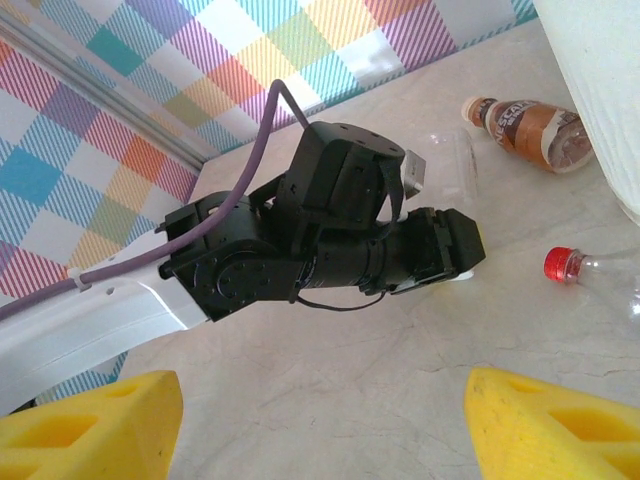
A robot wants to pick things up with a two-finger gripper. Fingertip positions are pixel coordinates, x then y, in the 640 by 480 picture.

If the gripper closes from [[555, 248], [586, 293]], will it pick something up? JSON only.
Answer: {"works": true}

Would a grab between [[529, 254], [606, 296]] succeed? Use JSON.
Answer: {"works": true}

